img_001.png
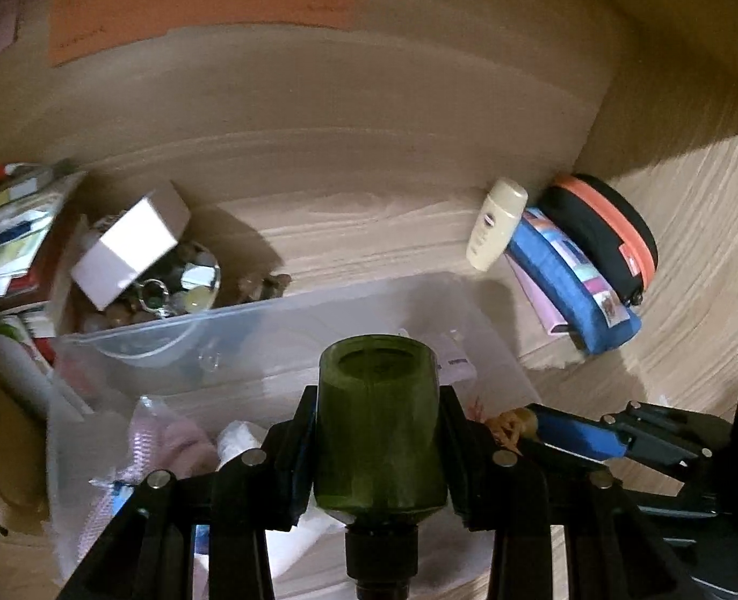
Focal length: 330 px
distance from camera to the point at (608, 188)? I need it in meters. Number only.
0.273
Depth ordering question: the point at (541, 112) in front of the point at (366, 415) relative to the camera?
Nope
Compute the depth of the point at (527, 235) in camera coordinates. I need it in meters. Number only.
0.311
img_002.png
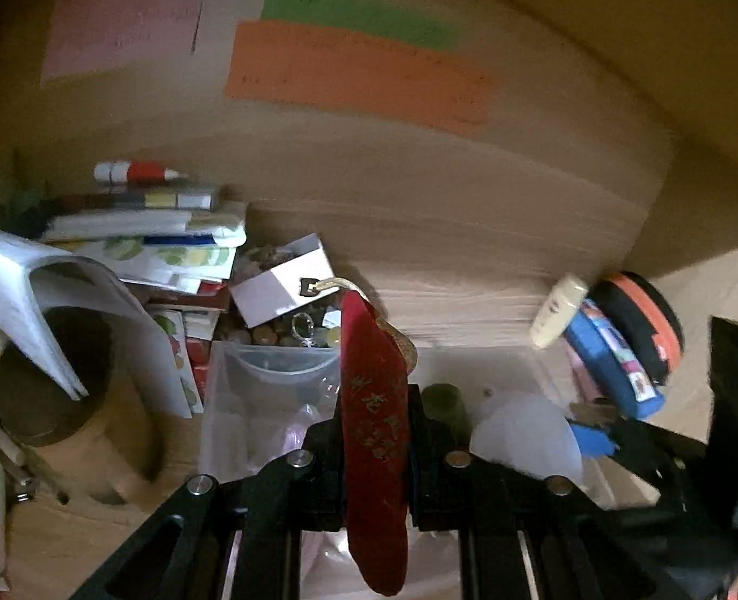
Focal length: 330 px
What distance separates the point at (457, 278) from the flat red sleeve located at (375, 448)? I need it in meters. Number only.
0.289
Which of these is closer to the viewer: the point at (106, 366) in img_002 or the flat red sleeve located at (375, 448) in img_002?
flat red sleeve located at (375, 448) in img_002
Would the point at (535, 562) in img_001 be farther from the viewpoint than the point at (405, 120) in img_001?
Nope
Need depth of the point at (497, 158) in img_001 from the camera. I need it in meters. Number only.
0.300
